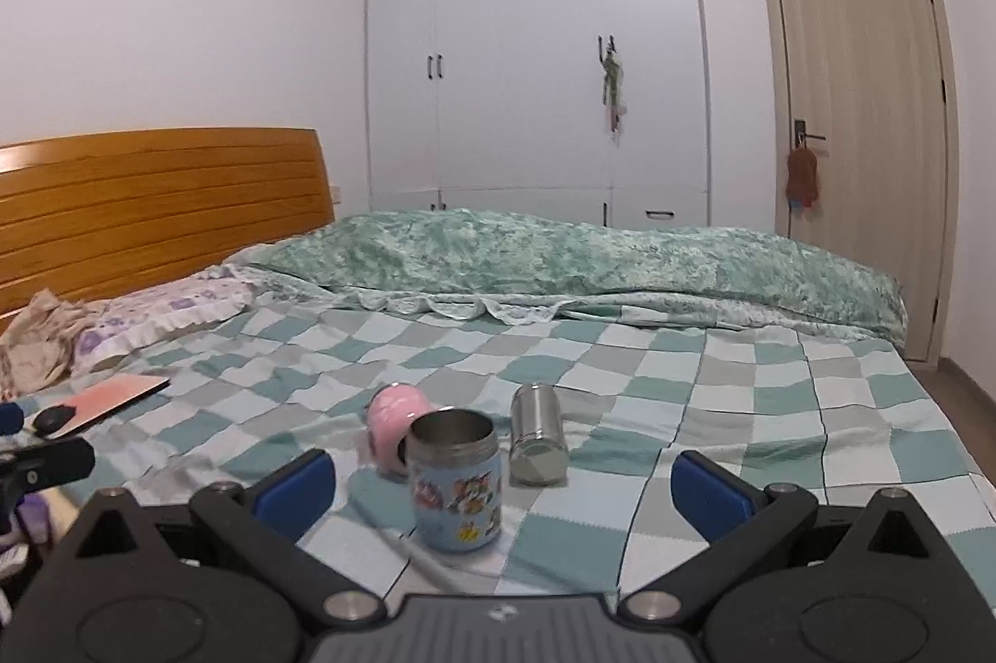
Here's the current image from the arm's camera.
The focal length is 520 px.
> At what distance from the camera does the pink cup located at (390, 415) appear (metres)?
The camera is 0.559 metres from the pink cup located at (390, 415).
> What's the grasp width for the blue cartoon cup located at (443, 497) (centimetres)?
My estimate is 7.8 centimetres.
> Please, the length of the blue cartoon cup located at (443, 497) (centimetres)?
About 13.1 centimetres.
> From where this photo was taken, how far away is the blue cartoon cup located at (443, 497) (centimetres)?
Estimated at 41.0 centimetres.
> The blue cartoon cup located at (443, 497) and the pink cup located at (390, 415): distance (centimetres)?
Just about 17.4 centimetres.
